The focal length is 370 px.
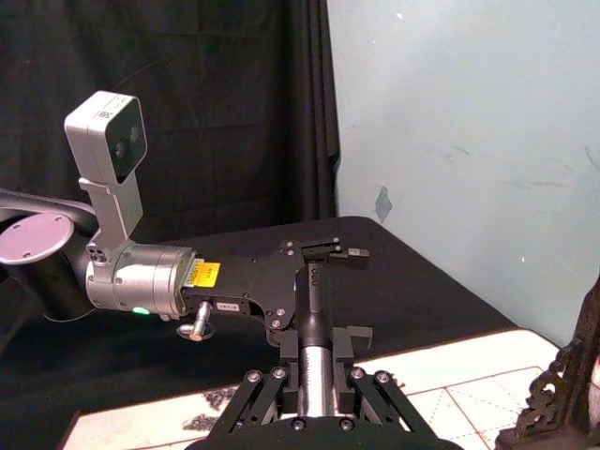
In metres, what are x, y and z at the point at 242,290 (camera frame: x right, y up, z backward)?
(-0.044, -0.048, -0.276)

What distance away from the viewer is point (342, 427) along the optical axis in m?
0.109

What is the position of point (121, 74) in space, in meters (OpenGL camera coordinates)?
(-0.325, 0.274, -0.660)

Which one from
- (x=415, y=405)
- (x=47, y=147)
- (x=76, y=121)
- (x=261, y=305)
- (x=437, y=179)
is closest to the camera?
(x=76, y=121)

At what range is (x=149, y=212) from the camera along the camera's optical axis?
2.493 ft

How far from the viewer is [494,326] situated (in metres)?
0.425

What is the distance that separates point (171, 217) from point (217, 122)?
0.225 meters

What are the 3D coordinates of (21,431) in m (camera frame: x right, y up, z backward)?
(-0.241, -0.177, -0.315)

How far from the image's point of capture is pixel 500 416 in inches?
12.46

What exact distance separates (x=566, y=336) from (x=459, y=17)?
38.9 cm

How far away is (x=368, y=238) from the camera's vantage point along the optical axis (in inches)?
25.19

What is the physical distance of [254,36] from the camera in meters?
0.734

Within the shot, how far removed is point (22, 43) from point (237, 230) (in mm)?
505

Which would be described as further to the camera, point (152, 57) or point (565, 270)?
point (152, 57)

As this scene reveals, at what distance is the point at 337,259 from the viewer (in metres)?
0.304

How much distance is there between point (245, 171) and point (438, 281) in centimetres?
48.1

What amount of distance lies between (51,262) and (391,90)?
0.542 metres

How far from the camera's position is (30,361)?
1.288 ft

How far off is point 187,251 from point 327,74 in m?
0.604

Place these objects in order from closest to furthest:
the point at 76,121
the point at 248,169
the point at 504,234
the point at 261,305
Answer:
the point at 76,121 < the point at 261,305 < the point at 504,234 < the point at 248,169

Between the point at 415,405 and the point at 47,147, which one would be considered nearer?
the point at 415,405

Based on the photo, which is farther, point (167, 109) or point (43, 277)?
point (167, 109)

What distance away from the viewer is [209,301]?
0.279 m
